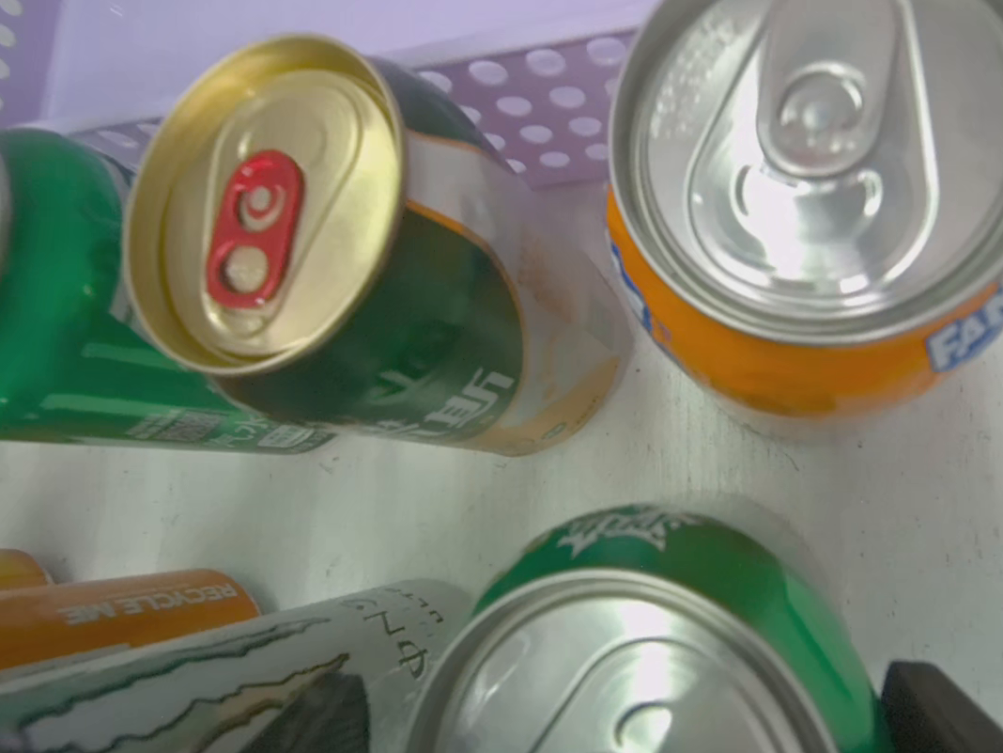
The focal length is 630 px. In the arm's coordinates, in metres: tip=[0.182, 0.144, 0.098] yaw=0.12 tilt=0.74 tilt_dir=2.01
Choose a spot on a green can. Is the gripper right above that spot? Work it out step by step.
Green can: pixel (655, 726)
Spot straight below the gripper: (589, 690)
Gap right in the picture ~ 0.014 m
Gap up in the picture ~ 0.003 m
Picture right, in the arm's axes = (cos(yaw), sin(yaw)) = (cos(0.12), sin(0.12)) = (0.993, 0.120)
Picture up, in the arm's axes = (-sin(yaw), cos(yaw)) = (-0.120, 0.993)
Move = gap right * picture right + gap up * picture up = 0.014 * (0.993, 0.120) + 0.003 * (-0.120, 0.993) = (0.014, 0.005) m
Goal = tip + move = (0.182, 0.144) + (0.014, 0.005) = (0.196, 0.149) m
Distance to move = sqrt(0.014**2 + 0.005**2) = 0.015 m
Lined up (within 0.02 m)? 0.015 < 0.02, so yes
